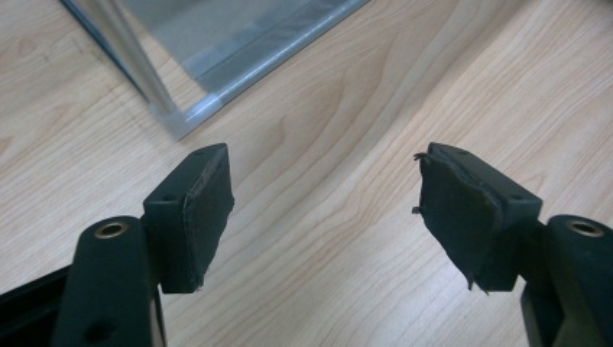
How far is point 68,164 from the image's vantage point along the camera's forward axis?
182mm

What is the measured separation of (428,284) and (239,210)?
0.111 metres

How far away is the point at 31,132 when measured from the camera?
0.188m

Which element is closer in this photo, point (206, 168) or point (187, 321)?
point (206, 168)

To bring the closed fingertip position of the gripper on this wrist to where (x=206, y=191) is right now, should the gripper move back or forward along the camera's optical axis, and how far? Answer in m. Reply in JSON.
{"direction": "back", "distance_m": 0.023}

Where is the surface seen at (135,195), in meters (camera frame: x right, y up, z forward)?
(-0.097, -0.013, 0.177)

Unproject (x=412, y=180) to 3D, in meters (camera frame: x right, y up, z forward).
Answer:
(0.064, -0.004, 0.188)

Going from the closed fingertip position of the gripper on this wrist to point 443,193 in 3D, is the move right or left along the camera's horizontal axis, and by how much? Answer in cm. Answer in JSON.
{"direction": "right", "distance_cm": 3.7}

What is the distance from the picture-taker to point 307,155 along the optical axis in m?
0.190

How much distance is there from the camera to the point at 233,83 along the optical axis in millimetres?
199

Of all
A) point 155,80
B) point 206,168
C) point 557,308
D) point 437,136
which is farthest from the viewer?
point 437,136

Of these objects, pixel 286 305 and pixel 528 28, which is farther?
pixel 528 28

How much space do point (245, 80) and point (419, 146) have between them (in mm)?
118

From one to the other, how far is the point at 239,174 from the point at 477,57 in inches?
7.35

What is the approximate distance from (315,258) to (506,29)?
0.221m

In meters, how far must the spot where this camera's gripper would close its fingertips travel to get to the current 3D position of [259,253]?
0.083

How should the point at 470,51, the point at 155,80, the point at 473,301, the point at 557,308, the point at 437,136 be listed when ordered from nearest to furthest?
the point at 557,308 < the point at 155,80 < the point at 473,301 < the point at 437,136 < the point at 470,51

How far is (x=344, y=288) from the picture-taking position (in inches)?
6.49

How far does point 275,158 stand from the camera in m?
0.189

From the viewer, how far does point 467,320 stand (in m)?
0.162

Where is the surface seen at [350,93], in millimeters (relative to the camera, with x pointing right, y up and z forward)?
(29, 53, 208)

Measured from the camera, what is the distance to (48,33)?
21.3 cm

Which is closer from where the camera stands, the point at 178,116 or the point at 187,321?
the point at 187,321

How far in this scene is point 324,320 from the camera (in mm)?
159

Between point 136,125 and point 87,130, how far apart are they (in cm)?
2.9

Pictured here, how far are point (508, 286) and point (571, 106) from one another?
0.659ft

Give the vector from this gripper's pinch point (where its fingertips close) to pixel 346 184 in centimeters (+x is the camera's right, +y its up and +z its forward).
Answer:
(1.9, -1.1, 7.7)
